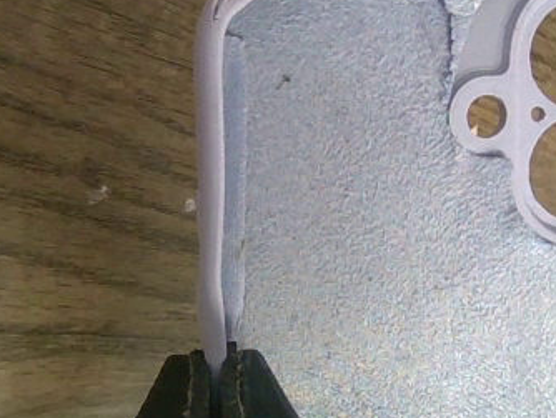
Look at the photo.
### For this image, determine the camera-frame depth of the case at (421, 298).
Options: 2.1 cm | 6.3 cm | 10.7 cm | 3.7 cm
10.7 cm

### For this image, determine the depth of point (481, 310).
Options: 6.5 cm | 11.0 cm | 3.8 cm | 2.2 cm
11.0 cm

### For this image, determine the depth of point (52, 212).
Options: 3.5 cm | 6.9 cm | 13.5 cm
13.5 cm

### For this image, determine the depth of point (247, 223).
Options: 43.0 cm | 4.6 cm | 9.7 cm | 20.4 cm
9.7 cm

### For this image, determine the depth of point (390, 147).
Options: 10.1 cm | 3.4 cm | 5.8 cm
10.1 cm

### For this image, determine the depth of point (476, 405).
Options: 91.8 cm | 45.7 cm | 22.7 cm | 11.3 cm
11.3 cm

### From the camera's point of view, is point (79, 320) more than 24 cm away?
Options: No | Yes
No

